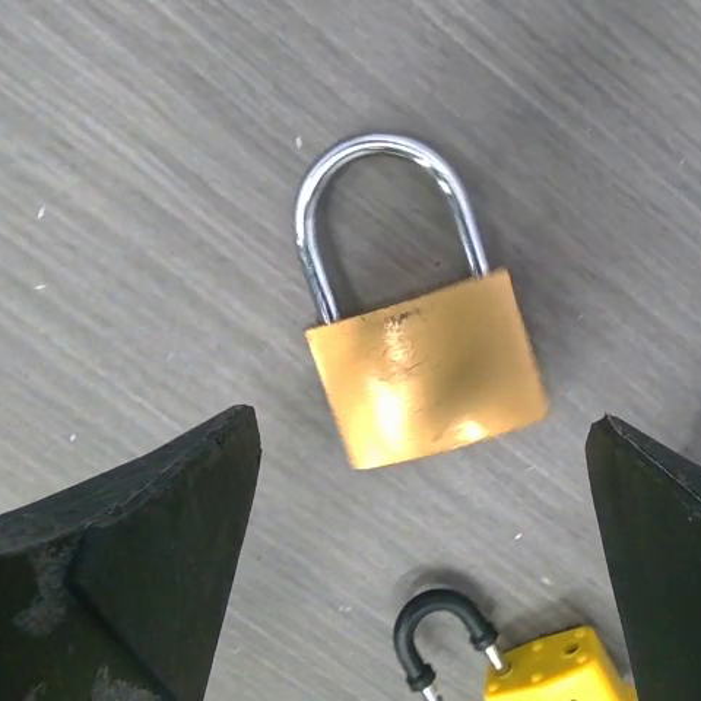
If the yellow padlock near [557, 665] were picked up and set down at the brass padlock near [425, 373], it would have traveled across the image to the left.
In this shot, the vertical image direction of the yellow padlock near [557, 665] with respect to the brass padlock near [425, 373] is down.
